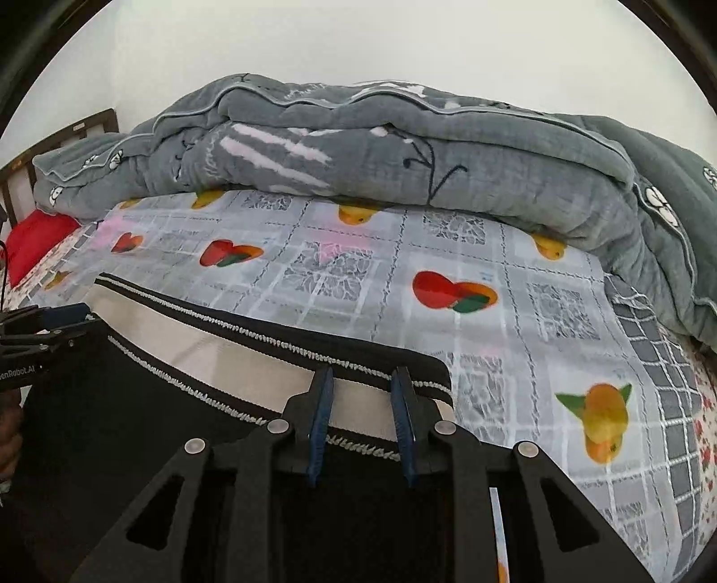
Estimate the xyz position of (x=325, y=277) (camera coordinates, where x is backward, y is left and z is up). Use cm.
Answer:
(-25.5, 3.5, 2.6)

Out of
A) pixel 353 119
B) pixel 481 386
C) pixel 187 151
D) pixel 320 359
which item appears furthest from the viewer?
pixel 187 151

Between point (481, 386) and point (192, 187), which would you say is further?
point (192, 187)

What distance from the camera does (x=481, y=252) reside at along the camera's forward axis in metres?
0.29

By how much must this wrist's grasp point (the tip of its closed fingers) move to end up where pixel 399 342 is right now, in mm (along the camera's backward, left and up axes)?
(-70, -25, 10)

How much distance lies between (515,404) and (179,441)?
0.644ft

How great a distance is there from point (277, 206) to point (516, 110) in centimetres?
32.2

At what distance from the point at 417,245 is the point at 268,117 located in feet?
0.89

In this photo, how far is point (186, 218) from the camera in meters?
0.34

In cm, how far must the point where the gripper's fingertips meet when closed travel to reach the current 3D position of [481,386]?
8.9

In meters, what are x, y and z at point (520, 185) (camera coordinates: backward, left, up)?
(-0.247, -0.171, 0.132)

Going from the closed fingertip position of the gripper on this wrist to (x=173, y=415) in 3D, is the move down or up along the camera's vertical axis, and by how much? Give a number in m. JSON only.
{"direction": "down", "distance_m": 0.018}

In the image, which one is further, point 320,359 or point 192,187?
point 192,187

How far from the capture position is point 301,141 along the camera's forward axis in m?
0.28

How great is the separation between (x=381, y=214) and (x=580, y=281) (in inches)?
10.15

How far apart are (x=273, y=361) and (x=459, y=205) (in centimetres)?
26.7

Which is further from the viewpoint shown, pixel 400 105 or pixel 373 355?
pixel 400 105

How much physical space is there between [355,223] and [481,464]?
290mm

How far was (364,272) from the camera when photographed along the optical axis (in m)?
0.26

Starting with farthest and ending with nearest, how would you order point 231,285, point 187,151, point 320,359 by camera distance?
point 187,151
point 231,285
point 320,359

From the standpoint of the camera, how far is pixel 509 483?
0.198 ft

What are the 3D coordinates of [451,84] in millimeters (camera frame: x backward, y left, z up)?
(-417, -181, 458)

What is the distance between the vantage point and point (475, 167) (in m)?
0.25

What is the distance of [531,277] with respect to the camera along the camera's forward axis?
0.26 meters

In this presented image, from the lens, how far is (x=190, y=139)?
36.1cm

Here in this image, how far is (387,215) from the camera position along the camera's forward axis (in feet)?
1.04

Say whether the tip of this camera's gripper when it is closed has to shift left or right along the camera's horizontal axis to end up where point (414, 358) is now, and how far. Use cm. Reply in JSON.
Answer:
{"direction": "right", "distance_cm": 2.4}
